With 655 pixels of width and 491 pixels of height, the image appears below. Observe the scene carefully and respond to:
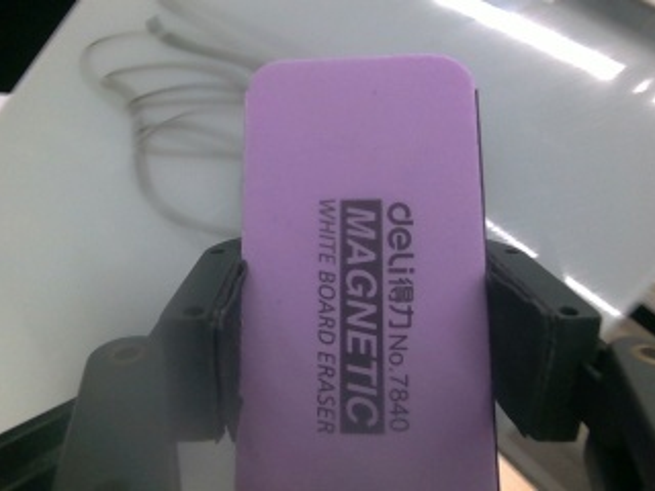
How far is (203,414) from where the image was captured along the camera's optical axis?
0.074m

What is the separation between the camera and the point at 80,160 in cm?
16.5

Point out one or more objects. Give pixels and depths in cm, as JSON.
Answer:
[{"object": "eraser", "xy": [361, 266], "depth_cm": 8.8}, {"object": "board", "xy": [39, 254], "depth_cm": 16.5}, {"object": "scribbles", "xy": [162, 123], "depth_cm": 15.7}]

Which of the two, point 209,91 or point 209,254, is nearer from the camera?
point 209,254

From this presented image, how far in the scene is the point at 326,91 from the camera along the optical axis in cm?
9.2

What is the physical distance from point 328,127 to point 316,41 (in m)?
0.069

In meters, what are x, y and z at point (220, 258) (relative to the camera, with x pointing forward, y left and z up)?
(0.092, 0.022, -0.003)

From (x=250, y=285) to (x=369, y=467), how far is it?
0.136 feet

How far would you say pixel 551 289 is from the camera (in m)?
0.077

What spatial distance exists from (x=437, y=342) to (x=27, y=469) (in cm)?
6.8

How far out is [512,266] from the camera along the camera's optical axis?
3.32 inches

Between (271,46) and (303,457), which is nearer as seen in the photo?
(303,457)

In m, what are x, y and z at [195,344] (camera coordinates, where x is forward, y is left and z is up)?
(0.071, 0.021, -0.016)

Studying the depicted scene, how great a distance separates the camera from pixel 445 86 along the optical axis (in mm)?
90

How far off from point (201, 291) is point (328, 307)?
24 mm

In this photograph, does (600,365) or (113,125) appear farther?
(113,125)

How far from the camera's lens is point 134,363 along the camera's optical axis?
0.065m

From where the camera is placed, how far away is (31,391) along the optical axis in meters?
0.157
